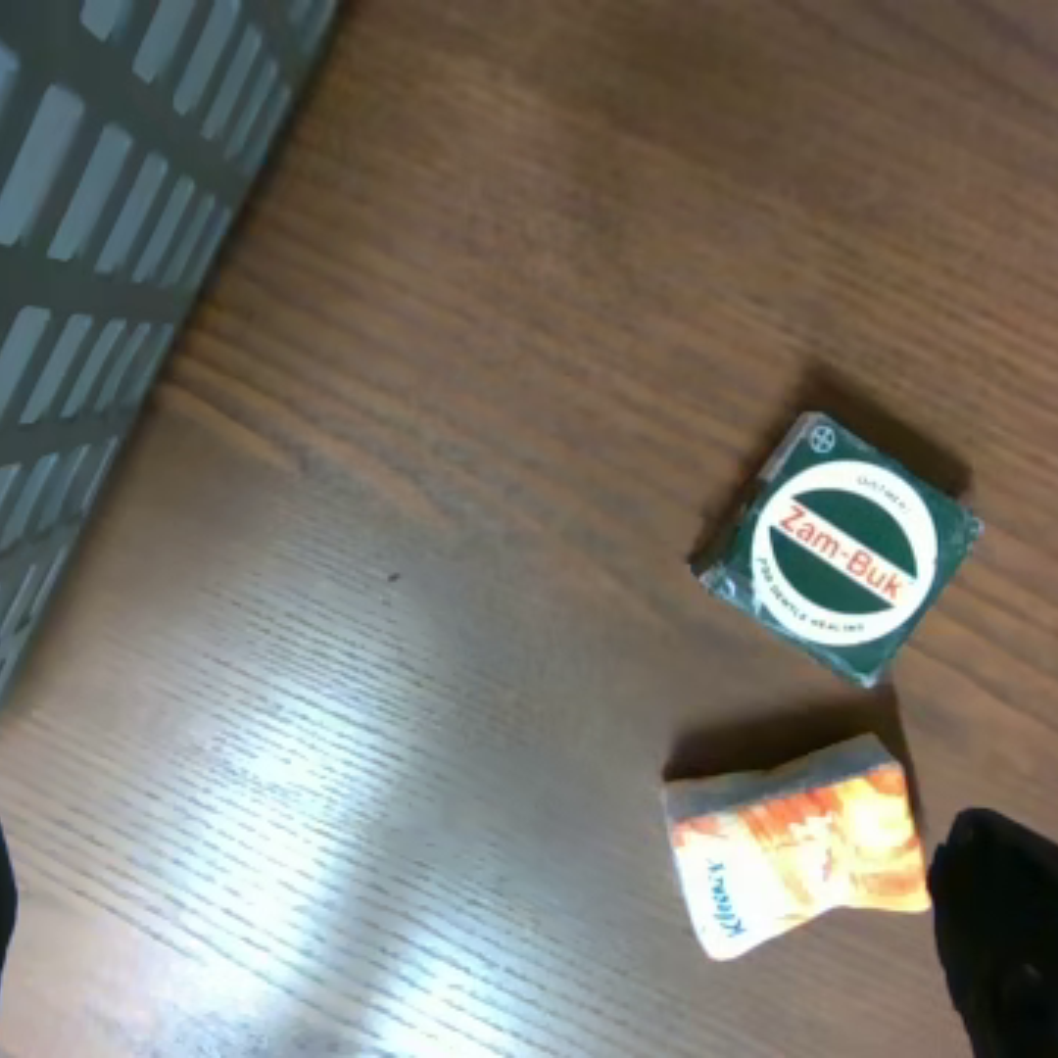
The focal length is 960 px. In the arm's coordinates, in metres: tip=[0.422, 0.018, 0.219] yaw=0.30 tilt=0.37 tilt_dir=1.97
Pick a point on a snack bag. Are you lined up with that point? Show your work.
Snack bag: pixel (792, 836)
Where the gripper would land: (485, 571)
Offset right in the image ≈ 0.094 m
Offset up in the image ≈ -0.075 m
Image right, in the arm's axes = (cos(yaw), sin(yaw)) = (cos(0.30), sin(0.30)) = (0.955, 0.296)
Image up, in the arm's axes = (-sin(yaw), cos(yaw)) = (-0.296, 0.955)
Move = offset right × image right + offset up × image up = 0.094 × (0.955, 0.296) + (-0.075) × (-0.296, 0.955) = (0.112, -0.044) m
Goal = tip + move = (0.422, 0.018) + (0.112, -0.044) = (0.534, -0.026) m
Distance to move = √(0.112² + (-0.044)²) = 0.120 m
Lined up (within 0.02 m)? 0.120 ≥ 0.02, so no
